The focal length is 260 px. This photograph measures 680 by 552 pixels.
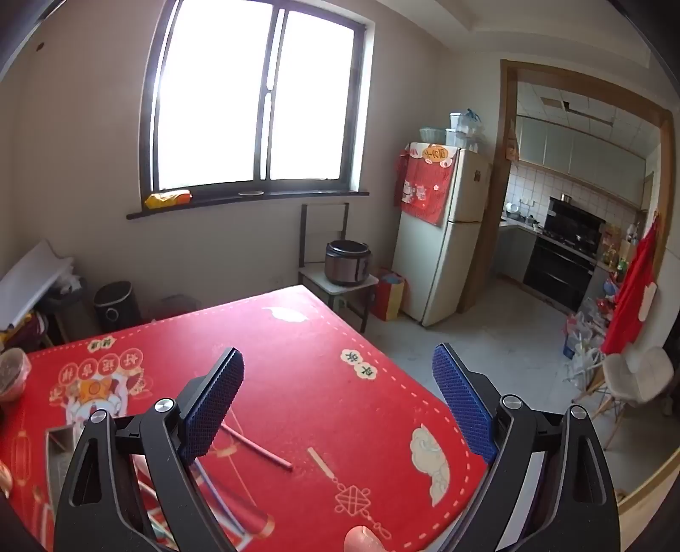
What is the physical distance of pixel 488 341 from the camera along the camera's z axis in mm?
1824

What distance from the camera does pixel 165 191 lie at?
1144mm

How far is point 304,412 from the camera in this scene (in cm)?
46.2

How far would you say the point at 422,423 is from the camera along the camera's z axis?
17.64 inches

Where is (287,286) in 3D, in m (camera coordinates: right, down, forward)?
(-0.329, 0.029, 1.772)

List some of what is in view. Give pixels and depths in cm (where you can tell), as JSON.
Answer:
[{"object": "rice cooker", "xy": [347, 263], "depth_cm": 147.6}, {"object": "white chair", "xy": [638, 378]}, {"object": "fridge", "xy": [446, 238], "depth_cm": 163.6}]

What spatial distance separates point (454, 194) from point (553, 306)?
7.517ft

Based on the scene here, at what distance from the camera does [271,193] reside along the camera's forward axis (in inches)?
55.68

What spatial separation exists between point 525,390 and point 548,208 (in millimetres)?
2641

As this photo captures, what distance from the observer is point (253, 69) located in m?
1.099

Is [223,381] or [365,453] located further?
[365,453]

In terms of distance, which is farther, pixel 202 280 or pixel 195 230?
pixel 202 280

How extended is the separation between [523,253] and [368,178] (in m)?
2.369

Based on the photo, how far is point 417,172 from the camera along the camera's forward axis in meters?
1.702

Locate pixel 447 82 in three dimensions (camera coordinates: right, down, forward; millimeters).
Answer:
(987, -1759, 1650)

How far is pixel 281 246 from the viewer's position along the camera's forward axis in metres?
1.609

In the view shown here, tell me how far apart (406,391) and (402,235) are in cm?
159.4
